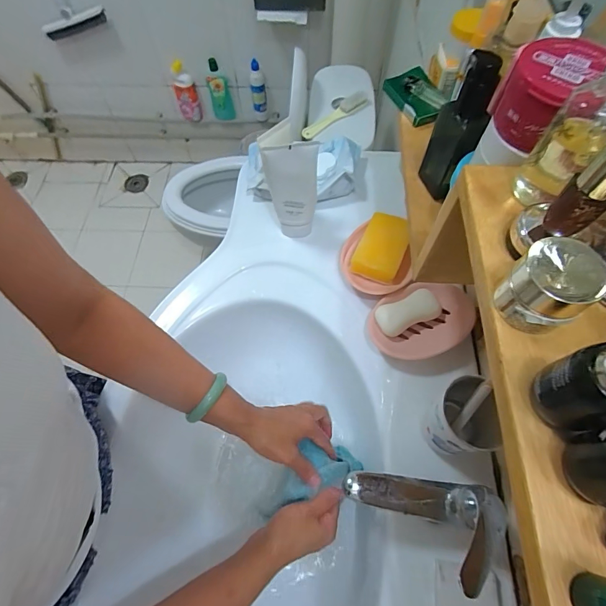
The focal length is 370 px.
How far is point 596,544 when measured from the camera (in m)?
0.17

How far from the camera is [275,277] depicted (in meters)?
0.62

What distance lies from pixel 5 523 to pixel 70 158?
2.07 metres

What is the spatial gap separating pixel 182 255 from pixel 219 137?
563 mm

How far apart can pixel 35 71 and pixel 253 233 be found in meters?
1.52

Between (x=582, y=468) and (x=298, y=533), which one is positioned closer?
(x=582, y=468)

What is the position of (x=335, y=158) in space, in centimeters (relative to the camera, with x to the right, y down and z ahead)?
(5.9, -26.3, 67.3)

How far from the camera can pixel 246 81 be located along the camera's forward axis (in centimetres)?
146.0

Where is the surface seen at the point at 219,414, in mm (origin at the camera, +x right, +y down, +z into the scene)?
(-98, 131, 435)

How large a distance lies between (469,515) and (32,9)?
189.4 centimetres

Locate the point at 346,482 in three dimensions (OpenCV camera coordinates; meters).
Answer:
(0.046, 0.188, 0.388)

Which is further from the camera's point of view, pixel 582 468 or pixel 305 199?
pixel 305 199

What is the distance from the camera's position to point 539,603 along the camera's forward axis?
161 mm

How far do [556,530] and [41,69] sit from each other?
203.3 cm

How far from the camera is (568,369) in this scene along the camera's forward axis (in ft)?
0.55

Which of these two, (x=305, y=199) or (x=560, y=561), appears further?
(x=305, y=199)

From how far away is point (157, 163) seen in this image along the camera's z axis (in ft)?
6.07

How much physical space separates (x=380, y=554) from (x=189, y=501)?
27.2 centimetres

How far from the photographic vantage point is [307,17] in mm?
1164

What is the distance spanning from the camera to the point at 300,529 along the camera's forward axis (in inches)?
15.67

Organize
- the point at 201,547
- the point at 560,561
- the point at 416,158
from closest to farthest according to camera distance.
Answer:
the point at 560,561, the point at 416,158, the point at 201,547

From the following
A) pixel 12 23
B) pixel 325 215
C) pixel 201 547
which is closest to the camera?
pixel 201 547

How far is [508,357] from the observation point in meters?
0.21
